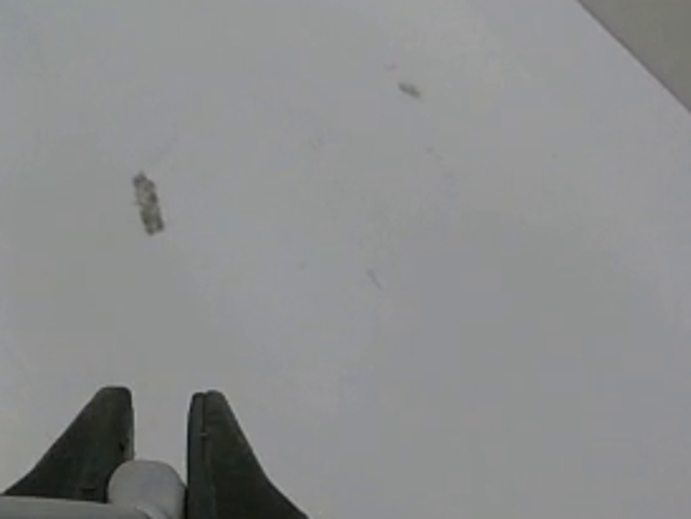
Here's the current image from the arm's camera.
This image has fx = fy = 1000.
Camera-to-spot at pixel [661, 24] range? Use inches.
24 inches

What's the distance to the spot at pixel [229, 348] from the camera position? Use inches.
18 inches

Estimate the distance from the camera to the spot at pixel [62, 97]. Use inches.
18 inches

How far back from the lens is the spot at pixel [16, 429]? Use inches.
16 inches

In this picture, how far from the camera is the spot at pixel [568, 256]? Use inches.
21 inches

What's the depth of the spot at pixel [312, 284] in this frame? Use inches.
19 inches

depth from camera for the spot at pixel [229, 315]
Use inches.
18 inches

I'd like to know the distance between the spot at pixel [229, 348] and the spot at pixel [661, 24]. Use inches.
13 inches

